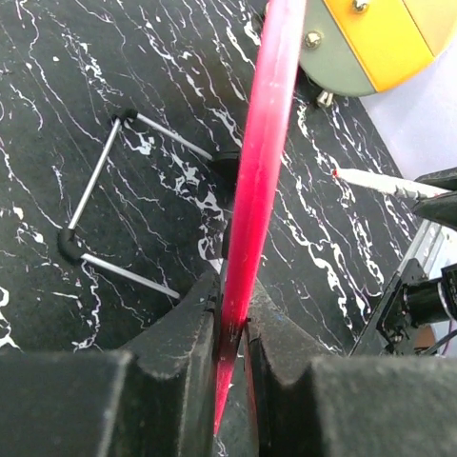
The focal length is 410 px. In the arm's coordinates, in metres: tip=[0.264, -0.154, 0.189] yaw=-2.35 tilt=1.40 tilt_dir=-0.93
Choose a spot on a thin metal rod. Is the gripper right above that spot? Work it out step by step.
Thin metal rod: at (88, 257)
Going straight down, the gripper lands at: (47, 349)
Offset right in the image ~ 0.015 m
Offset up in the image ~ 0.069 m
Image right, in the arm's axes = (cos(yaw), sin(yaw)) = (cos(-2.35), sin(-2.35)) = (-0.703, -0.711)
Image up, in the arm's axes = (-sin(yaw), cos(yaw)) = (0.711, -0.703)
Move = offset right * image right + offset up * image up = 0.015 * (-0.703, -0.711) + 0.069 * (0.711, -0.703) = (0.039, -0.059) m
Target = tip + move = (0.264, -0.154) + (0.039, -0.059) = (0.303, -0.213) m
Length of the move = sqrt(0.039**2 + (-0.059)**2) = 0.071 m
Lined up (within 0.02 m)? 0.071 >= 0.02, so no
